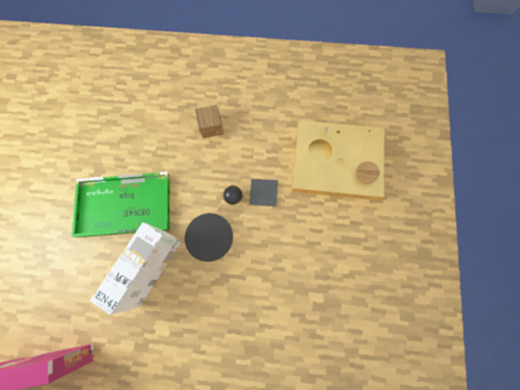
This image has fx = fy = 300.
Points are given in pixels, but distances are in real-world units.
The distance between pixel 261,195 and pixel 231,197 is 2.6 in.
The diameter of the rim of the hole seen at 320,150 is 1.9 in.
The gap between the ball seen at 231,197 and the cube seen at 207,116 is 4.9 in.
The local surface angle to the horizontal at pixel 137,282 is 90°.
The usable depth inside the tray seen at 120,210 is 0.5 in.
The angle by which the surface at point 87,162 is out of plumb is 90°.
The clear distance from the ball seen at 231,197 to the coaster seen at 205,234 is 1.1 in.
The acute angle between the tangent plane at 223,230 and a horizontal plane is 0°.
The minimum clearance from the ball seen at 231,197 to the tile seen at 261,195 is 0.6 in.
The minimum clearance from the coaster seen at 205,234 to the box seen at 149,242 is 0.3 in.
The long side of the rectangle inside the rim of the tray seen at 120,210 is 7.0 in.
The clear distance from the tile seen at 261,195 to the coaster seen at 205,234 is 2.2 in.
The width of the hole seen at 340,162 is 0.7 in.
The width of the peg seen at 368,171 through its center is 1.7 in.
